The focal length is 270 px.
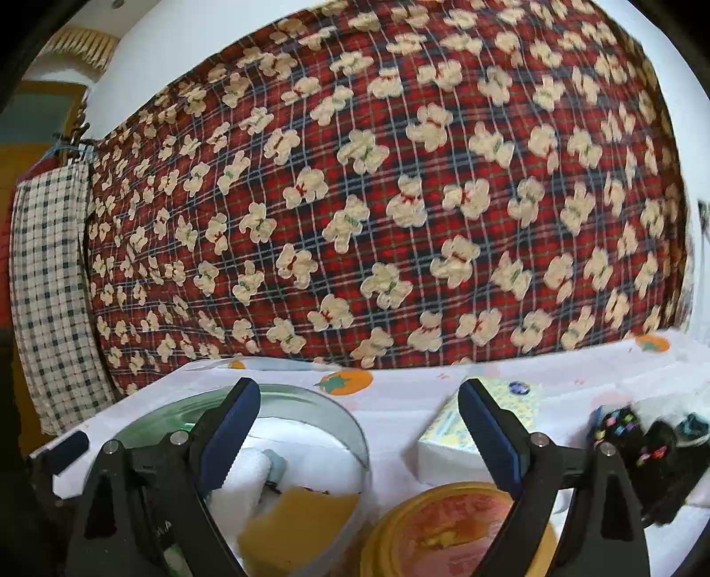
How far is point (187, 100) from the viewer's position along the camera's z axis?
1.297 ft

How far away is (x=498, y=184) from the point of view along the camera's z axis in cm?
33.3

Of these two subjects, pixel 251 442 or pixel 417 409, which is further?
pixel 417 409

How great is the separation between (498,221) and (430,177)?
0.119 metres

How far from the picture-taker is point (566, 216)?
32.1 cm

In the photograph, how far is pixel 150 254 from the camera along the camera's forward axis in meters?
0.506

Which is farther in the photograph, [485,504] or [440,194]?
[440,194]

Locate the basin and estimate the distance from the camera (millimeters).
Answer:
(351, 426), 217 millimeters

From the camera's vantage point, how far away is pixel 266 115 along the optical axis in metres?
0.393

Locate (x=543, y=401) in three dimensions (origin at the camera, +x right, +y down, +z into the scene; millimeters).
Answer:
(236, 122, 274)

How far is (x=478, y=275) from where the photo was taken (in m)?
0.377

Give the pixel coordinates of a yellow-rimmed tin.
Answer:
[453, 533]

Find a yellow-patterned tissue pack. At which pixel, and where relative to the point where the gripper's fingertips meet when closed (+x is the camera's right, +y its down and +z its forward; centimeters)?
[448,435], offset (7.0, 6.5, 6.0)

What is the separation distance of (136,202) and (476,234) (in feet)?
2.584

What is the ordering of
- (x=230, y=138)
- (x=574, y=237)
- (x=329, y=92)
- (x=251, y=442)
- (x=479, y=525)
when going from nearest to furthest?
1. (x=479, y=525)
2. (x=251, y=442)
3. (x=574, y=237)
4. (x=329, y=92)
5. (x=230, y=138)

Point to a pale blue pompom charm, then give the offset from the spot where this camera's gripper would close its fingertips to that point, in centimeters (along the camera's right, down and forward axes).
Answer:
(278, 464), offset (-8.2, 12.3, 10.5)

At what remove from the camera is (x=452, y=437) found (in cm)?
18.6

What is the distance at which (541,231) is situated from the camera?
34.1cm

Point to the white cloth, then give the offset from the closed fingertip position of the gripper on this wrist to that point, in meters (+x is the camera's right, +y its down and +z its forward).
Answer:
(249, 480), offset (-0.091, 0.106, 0.049)

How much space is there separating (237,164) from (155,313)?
487mm

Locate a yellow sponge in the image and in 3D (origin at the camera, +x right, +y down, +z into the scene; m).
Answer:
[302,515], at (-0.035, 0.133, 0.133)

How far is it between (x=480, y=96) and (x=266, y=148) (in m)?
0.366

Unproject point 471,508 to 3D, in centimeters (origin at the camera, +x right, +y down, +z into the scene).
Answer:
(6.6, 11.8, 11.6)
